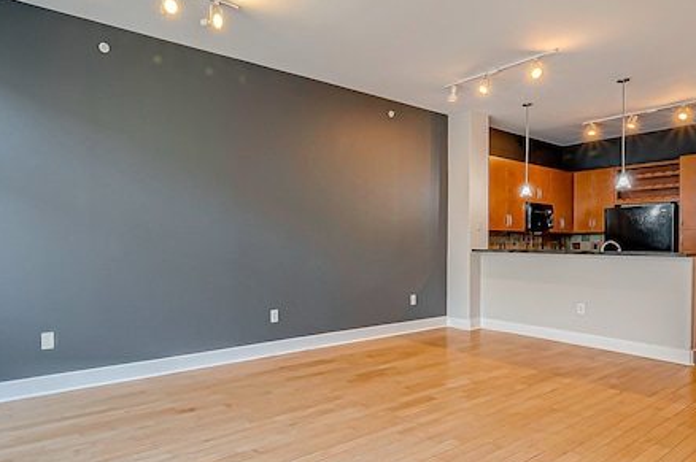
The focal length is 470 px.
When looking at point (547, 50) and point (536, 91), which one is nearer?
point (547, 50)

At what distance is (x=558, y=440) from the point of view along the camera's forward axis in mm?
2749

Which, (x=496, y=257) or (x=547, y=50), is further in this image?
(x=496, y=257)

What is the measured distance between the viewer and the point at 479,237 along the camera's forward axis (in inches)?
245

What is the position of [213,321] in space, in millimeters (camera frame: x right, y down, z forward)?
(-1238, 840, 4432)

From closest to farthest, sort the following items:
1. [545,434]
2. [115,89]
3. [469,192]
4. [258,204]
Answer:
[545,434], [115,89], [258,204], [469,192]

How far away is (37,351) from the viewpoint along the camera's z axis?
3611mm

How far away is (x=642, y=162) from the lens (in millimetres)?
7286

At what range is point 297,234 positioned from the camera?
197 inches

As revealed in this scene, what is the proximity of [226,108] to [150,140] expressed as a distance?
0.79 meters

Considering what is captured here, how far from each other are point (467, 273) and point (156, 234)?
3.80 meters

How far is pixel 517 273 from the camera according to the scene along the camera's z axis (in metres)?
5.86

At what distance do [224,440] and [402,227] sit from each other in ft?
12.0

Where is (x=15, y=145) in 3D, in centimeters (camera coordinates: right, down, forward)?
(-243, -63, 356)

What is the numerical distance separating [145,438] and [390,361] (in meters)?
2.36

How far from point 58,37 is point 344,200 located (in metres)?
2.97

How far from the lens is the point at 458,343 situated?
5301mm

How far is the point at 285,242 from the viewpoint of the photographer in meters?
4.91

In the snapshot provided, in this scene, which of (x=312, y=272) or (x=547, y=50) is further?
(x=312, y=272)

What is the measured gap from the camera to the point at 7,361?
3.50 meters

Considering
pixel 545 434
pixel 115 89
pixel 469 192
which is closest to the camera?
pixel 545 434

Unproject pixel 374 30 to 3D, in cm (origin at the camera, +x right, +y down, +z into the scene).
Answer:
(22, -165, 389)

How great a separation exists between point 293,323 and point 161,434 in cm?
214
